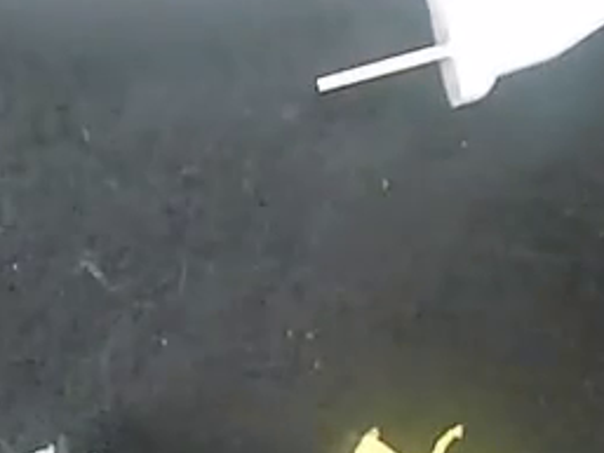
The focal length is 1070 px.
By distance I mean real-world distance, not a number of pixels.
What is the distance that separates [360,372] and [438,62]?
0.126 ft

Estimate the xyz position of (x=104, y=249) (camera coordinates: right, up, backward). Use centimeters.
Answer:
(-2.3, -0.3, -12.4)

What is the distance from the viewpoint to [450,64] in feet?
0.39

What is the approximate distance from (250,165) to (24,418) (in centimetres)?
4.0

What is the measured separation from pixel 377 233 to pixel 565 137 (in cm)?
2.6

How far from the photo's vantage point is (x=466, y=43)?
119mm

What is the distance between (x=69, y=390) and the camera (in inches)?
4.90

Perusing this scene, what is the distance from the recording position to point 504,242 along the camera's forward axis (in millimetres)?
137

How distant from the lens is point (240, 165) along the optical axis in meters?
0.13

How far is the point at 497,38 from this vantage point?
12.0 cm

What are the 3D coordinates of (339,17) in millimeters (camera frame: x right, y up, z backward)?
(4, 24, -129)

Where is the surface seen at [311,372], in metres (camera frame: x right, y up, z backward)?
(0.001, -0.018, -0.132)

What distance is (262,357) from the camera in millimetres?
130

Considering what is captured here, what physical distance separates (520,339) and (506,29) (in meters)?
0.04

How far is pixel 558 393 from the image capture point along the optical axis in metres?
0.14

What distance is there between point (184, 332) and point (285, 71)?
1.29 inches

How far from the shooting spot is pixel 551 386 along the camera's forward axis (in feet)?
0.46

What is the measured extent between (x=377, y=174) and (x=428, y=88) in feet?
0.04
